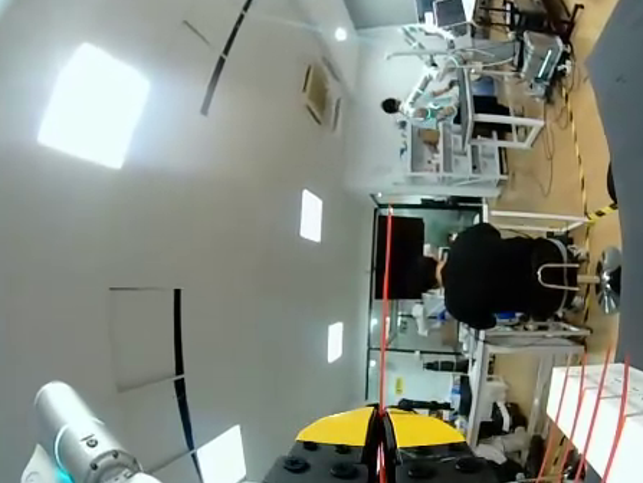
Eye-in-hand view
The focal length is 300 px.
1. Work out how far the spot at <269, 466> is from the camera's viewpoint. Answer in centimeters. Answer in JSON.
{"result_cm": 270.3}
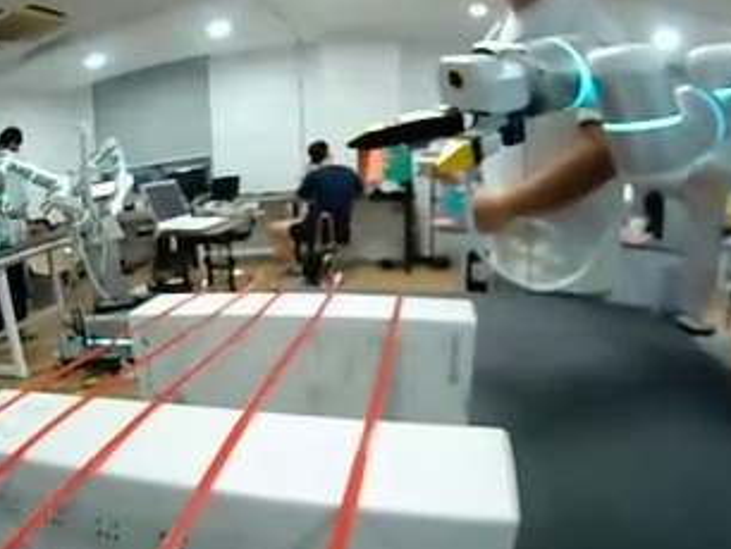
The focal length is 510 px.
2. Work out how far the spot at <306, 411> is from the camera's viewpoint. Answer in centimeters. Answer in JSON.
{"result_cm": 38.6}
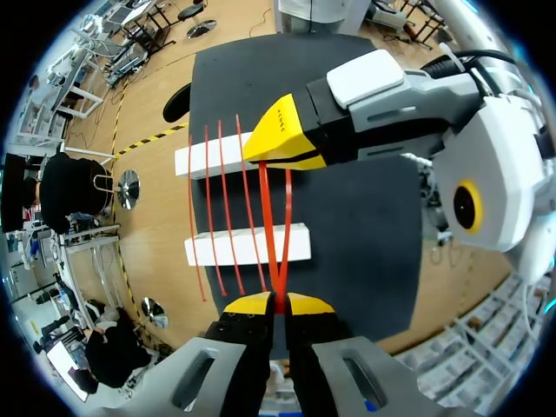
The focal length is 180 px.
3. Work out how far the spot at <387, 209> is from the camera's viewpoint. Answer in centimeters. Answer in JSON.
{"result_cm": 46.9}
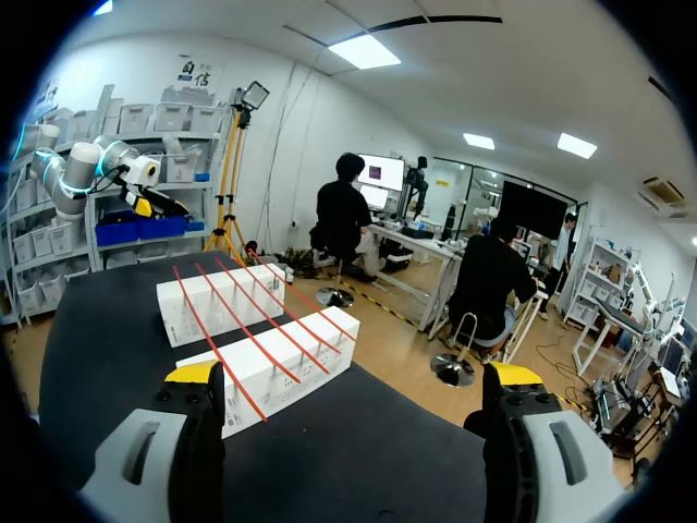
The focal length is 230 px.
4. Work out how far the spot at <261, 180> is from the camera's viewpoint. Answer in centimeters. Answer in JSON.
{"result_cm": 242.5}
